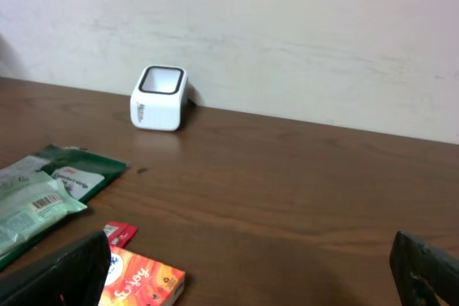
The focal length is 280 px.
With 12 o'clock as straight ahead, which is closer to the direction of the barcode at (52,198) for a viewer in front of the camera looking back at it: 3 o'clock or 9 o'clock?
3 o'clock
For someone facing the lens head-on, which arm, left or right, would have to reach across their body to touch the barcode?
left
